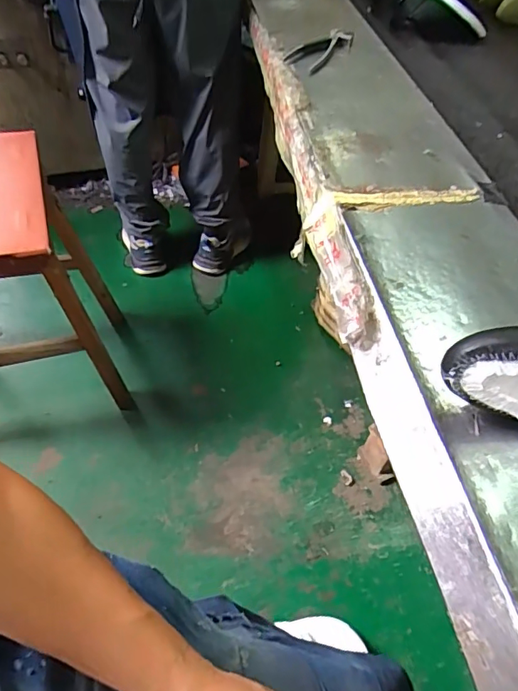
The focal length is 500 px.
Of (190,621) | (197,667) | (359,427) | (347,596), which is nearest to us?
(197,667)

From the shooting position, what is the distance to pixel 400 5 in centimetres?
122.6

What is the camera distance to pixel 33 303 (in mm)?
1350

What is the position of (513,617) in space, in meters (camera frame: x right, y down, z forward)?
(0.160, 0.171, 0.316)

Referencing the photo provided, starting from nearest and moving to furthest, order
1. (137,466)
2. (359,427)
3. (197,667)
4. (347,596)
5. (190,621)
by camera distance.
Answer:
1. (197,667)
2. (190,621)
3. (347,596)
4. (137,466)
5. (359,427)

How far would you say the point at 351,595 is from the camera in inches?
38.42

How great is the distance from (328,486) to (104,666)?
32.29 inches

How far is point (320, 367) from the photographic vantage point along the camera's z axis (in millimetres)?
1332

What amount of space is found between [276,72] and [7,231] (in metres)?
0.521

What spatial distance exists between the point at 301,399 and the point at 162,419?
34.4 cm

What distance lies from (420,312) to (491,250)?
0.497 feet

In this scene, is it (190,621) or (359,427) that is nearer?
(190,621)

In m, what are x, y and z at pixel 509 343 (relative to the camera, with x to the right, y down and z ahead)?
(0.182, -0.001, 0.365)

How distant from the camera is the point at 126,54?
3.604ft

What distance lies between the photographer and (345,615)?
3.134 ft

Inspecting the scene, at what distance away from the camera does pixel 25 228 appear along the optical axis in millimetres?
781

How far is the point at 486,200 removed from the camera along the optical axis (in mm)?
642

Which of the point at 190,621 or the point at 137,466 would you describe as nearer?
the point at 190,621

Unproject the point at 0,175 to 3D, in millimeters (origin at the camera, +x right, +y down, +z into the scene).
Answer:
(-452, -299, 882)

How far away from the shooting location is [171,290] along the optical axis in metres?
1.483

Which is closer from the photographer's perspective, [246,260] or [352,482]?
[352,482]

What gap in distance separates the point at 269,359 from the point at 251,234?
603 millimetres

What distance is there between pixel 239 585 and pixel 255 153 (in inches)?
56.70
